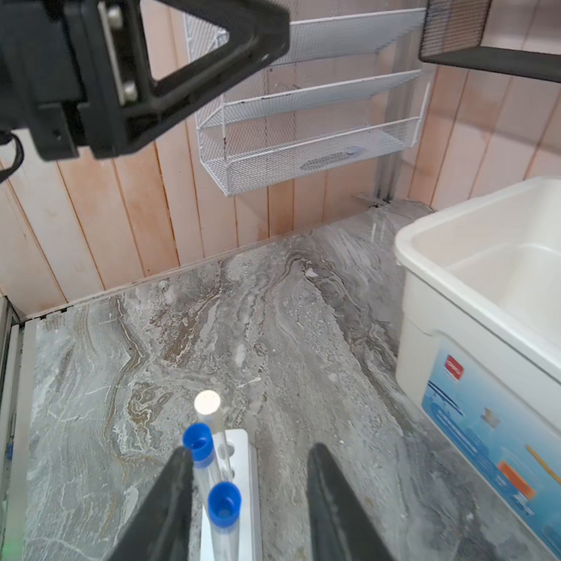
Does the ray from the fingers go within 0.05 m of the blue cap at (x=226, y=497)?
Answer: no
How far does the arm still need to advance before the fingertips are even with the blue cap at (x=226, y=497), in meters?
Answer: About 0.04 m, forward only.
